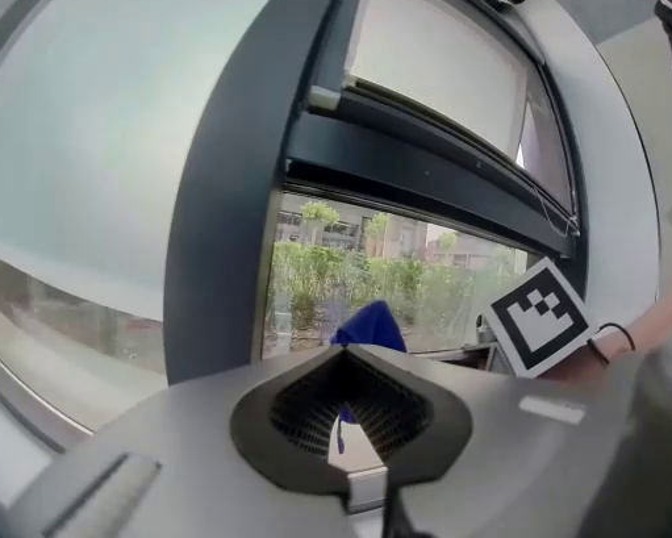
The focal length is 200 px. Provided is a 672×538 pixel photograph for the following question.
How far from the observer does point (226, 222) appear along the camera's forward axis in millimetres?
142

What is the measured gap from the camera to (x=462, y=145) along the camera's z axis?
218mm

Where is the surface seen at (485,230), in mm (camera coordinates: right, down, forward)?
(298, -72, 331)

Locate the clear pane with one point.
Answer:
(389, 272)

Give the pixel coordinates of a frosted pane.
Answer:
(61,141)

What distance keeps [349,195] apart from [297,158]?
0.098 metres

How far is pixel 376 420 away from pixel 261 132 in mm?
210

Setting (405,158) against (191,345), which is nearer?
(191,345)

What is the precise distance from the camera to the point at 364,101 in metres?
0.180

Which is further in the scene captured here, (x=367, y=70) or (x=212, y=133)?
(x=367, y=70)

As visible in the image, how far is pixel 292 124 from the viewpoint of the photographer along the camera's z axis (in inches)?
6.49

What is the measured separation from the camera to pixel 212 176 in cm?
13.2

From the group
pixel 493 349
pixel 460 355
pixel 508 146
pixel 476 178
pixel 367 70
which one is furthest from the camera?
pixel 508 146

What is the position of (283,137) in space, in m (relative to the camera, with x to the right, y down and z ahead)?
(-0.046, -0.111, 0.146)

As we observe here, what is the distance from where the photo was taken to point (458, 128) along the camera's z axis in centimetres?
22.2

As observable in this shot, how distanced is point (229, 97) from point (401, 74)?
0.589 metres

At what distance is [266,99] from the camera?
0.132m

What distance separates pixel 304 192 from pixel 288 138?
0.316 feet

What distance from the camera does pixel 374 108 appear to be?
18.4cm

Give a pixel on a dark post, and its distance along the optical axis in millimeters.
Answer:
[238, 207], 143 millimeters

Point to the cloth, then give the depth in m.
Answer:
(370, 326), 0.189 m
